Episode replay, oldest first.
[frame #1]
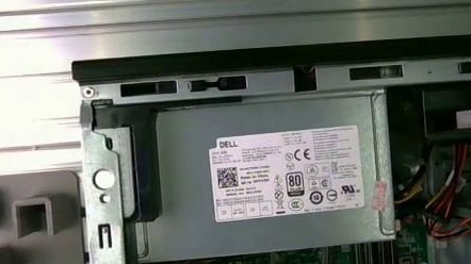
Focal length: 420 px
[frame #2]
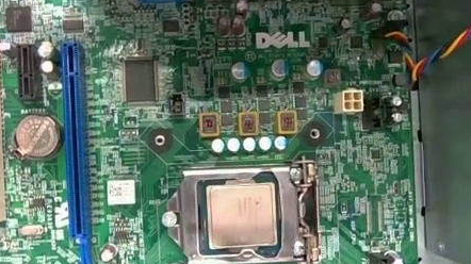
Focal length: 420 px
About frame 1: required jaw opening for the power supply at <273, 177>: 7.8 cm
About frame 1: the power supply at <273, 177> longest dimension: 11.8 cm
